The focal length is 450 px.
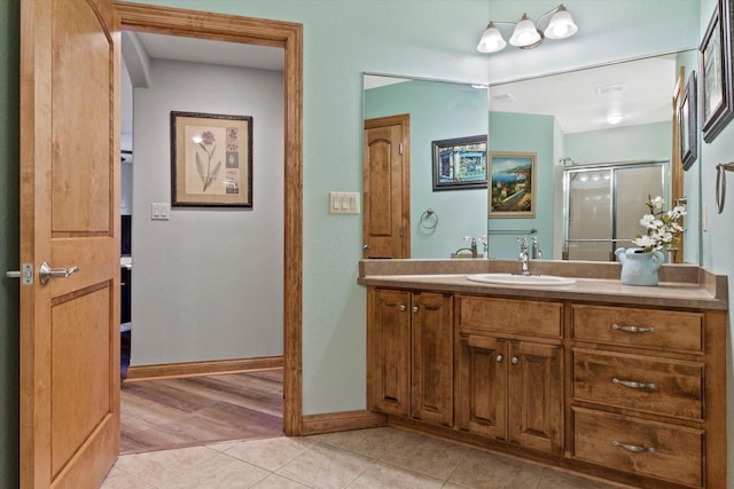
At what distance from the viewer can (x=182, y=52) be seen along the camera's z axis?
127 inches

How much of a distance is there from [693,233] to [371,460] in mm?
1815

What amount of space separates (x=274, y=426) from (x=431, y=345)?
1.00 metres

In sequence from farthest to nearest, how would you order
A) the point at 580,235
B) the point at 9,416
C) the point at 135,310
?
the point at 135,310 → the point at 580,235 → the point at 9,416

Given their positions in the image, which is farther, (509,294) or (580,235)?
(580,235)

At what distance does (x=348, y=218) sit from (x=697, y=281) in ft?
5.53

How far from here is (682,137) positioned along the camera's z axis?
212 centimetres

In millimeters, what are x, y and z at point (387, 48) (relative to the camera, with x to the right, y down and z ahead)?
(111, -1087, 2477)

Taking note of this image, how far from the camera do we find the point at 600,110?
7.67 ft

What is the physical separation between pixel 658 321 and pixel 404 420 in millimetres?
1308

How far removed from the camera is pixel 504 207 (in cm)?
259

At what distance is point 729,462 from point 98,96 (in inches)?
107

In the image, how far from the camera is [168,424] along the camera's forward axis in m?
2.49

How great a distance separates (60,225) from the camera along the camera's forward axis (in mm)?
1475

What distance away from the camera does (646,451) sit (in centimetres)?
171

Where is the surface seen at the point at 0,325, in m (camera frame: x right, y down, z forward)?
(-1.11, 0.25, 1.36)

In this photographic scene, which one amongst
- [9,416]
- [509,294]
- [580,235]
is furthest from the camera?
[580,235]

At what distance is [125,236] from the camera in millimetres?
6398

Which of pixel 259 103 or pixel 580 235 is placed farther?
pixel 259 103

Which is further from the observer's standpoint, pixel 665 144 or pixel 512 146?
pixel 512 146

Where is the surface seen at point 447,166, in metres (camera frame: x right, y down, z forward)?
(0.47, -0.45, 2.58)

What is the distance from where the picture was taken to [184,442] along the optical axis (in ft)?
7.41

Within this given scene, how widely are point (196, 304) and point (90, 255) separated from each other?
1.83m
